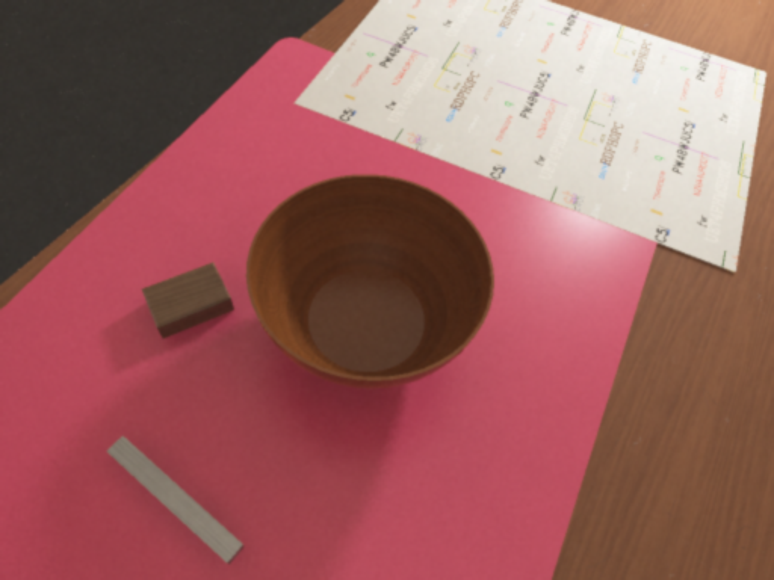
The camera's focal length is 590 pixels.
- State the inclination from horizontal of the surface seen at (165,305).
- 0°.
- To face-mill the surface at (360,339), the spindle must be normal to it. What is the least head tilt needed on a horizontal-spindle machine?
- 90°.
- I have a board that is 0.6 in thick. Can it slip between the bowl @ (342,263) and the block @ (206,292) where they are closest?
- Yes.
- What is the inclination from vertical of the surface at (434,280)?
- 36°.
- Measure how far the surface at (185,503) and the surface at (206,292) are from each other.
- 4.0 in.
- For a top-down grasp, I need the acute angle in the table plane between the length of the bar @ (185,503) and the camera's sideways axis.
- 37°.
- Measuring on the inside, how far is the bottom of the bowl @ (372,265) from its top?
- 1.9 in.
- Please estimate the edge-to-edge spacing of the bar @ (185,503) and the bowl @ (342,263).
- 2.9 in.
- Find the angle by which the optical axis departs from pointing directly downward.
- 32°.
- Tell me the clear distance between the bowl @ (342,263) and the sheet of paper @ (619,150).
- 3.5 in.
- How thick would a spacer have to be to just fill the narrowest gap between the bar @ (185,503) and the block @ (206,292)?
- 2.0 in.
